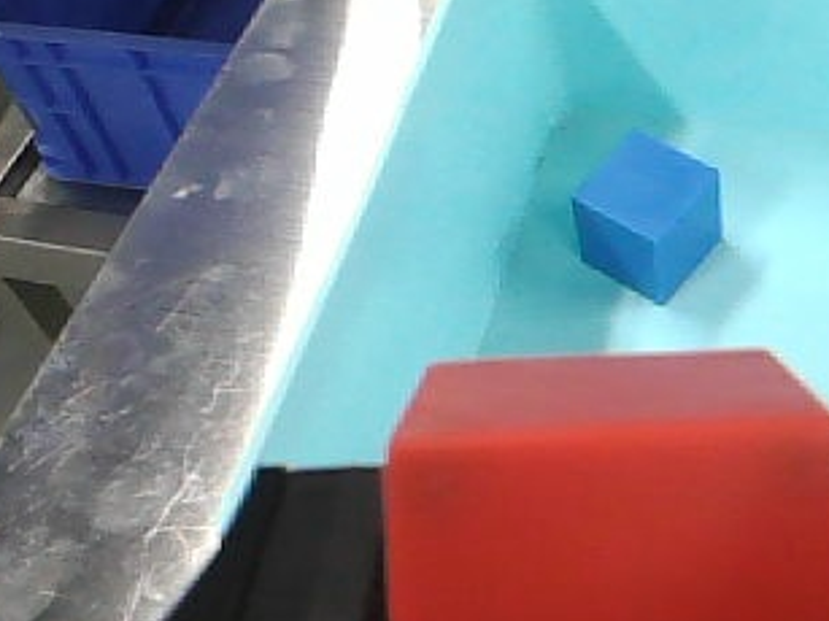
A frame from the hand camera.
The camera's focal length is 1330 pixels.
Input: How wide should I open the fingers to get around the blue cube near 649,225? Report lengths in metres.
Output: 0.047 m
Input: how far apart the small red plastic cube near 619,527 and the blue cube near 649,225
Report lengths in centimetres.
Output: 30.6 cm
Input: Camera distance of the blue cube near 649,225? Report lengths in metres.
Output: 0.400 m
